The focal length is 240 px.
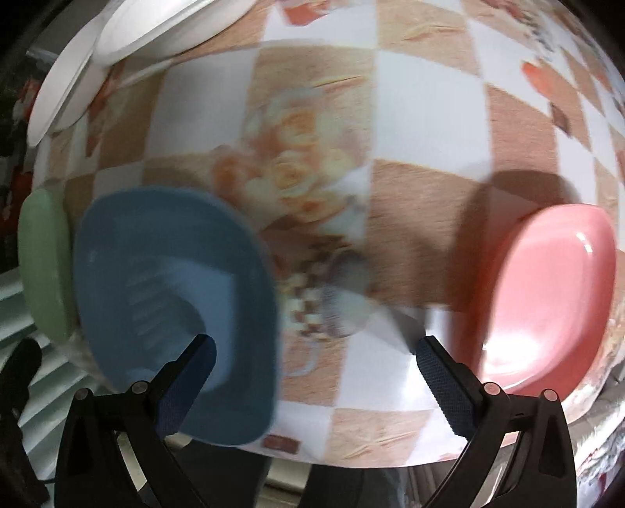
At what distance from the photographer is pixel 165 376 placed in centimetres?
6.6

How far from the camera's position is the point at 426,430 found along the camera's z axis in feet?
0.37

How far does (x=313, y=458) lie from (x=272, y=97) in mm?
215

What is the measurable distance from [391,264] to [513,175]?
82 mm

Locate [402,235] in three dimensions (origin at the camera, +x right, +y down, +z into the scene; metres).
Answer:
(0.037, -0.013, 0.097)

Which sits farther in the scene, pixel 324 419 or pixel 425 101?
pixel 324 419

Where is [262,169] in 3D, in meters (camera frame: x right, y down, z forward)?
(-0.023, -0.043, 0.099)

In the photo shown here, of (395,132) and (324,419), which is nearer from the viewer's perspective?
(395,132)

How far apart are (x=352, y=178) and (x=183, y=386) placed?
0.347 feet

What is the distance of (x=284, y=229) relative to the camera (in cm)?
10.3

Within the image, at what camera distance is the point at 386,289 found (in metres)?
0.10

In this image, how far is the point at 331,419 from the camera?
0.388 ft

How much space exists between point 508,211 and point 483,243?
23 millimetres

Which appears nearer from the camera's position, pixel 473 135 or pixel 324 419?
pixel 473 135

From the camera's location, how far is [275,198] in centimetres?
10.1

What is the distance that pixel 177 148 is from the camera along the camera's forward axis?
0.10m

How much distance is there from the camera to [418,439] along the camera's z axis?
115 mm
